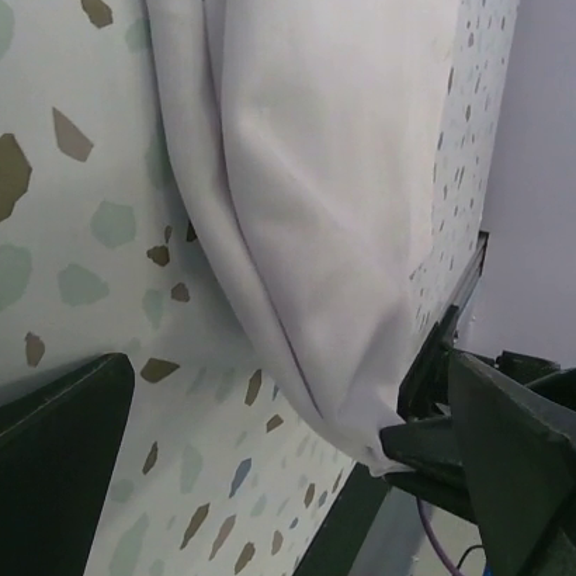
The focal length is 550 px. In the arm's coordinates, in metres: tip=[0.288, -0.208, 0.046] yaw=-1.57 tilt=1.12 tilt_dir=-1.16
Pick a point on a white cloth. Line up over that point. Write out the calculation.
White cloth: pixel (302, 42)
Spot straight below the gripper: (164, 322)
Gap right in the image ≈ 0.039 m
Gap up in the image ≈ 0.077 m
Image right, in the arm's axes = (cos(yaw), sin(yaw)) = (cos(-1.57), sin(-1.57)) = (0.001, -1.000)
Image up, in the arm's axes = (-sin(yaw), cos(yaw)) = (1.000, 0.001)
Move = gap right · image right + gap up · image up = 0.039 · (0.001, -1.000) + 0.077 · (1.000, 0.001) = (0.077, -0.039) m
New position = tip + move = (0.288, -0.208) + (0.077, -0.039) = (0.365, -0.247) m
Distance to move = √(0.077² + (-0.039)²) = 0.086 m
Lined up to begin with (within 0.02 m)? 0.086 ≥ 0.02, so no
